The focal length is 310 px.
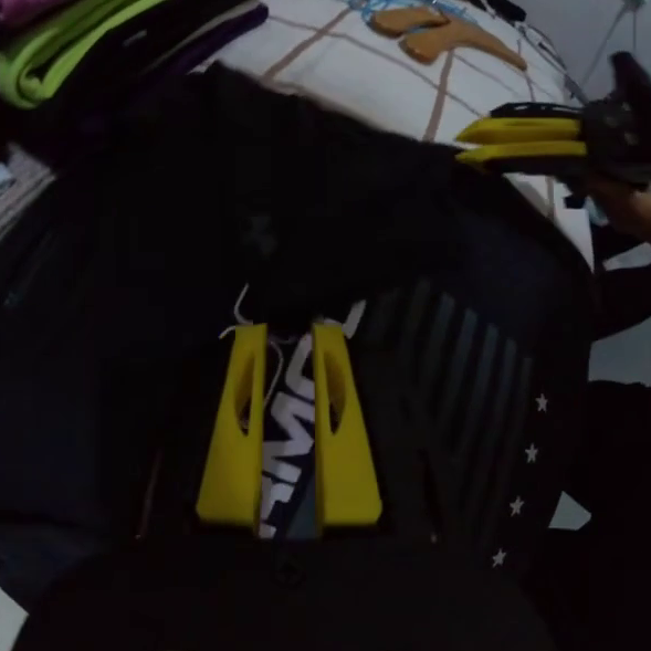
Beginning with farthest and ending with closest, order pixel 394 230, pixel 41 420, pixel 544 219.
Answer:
pixel 544 219 → pixel 394 230 → pixel 41 420

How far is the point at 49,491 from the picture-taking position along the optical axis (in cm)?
13.8

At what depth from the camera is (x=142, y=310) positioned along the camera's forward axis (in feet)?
0.620

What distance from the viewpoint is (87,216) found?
19.1 centimetres

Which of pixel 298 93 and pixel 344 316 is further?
pixel 298 93

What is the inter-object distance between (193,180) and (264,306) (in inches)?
4.84

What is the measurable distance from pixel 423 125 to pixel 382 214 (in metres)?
0.191

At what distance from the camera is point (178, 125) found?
22.9 cm

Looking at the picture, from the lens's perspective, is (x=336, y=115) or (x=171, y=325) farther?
(x=336, y=115)

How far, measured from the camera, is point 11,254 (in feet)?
0.538

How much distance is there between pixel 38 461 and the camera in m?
0.141

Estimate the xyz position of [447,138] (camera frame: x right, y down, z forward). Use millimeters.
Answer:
(162, -234, 344)

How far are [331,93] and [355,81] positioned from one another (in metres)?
0.056

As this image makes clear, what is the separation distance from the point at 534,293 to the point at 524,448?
6.21 inches

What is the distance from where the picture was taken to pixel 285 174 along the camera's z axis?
0.809ft

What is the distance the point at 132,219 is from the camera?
0.201m

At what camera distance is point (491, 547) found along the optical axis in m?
0.221

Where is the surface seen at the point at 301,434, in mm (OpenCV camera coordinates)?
(-15, 73, 199)

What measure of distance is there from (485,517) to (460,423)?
0.096 meters

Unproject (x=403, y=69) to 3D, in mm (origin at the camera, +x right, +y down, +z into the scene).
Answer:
(135, -386, 376)

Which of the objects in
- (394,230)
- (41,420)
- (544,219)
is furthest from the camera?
(544,219)

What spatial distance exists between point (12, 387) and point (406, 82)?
0.570 m

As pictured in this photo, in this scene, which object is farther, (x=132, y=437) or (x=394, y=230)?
(x=394, y=230)
